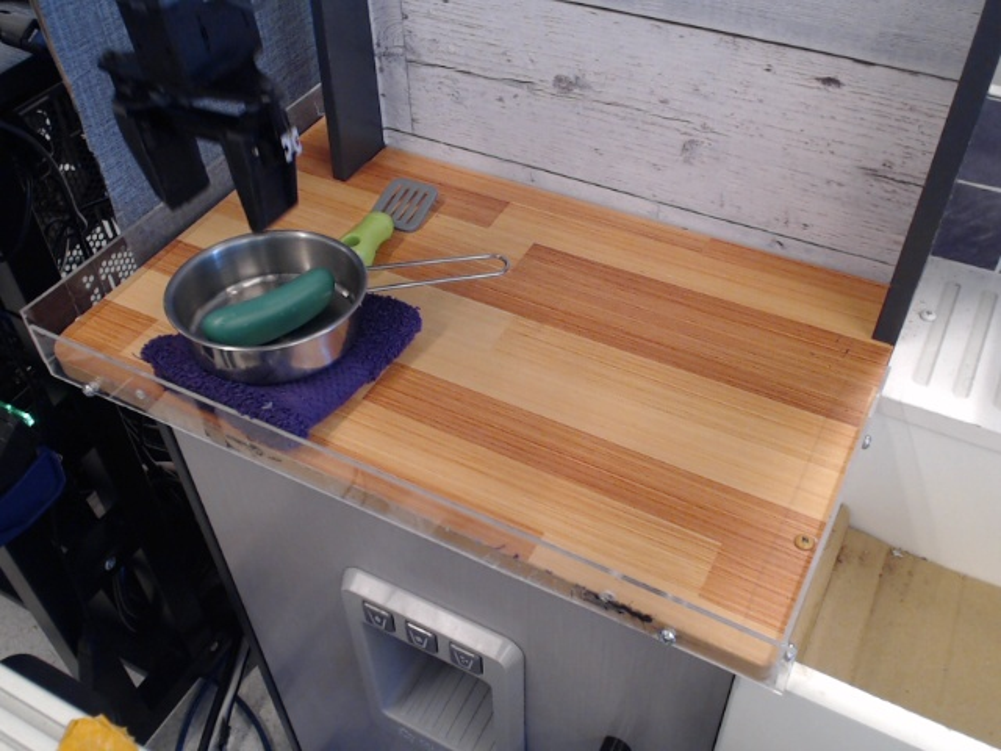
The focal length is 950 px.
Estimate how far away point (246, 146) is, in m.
0.39
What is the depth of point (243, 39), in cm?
40.3
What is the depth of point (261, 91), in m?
0.38
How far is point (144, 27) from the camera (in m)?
0.38
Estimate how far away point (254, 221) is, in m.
0.42
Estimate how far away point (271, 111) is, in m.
0.38
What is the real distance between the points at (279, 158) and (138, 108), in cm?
7.8
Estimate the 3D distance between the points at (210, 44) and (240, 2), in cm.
2.4
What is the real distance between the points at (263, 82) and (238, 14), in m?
0.04
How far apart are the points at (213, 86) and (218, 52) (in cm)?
1.7
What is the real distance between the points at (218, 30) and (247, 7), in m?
0.02
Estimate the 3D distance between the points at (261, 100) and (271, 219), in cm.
5.8
